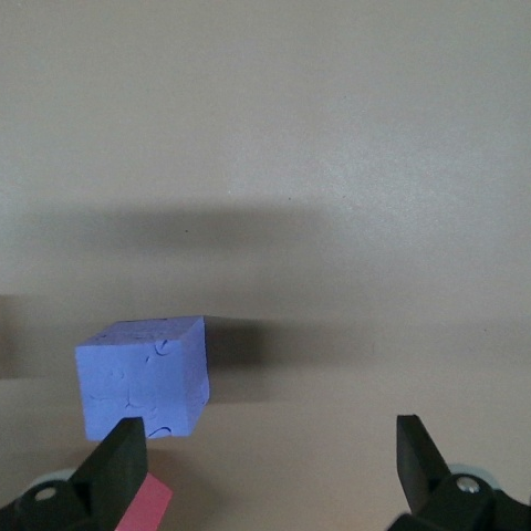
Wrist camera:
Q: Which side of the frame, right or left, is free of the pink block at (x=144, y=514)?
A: right
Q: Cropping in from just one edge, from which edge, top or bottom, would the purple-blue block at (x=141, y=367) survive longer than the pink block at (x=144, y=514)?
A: bottom
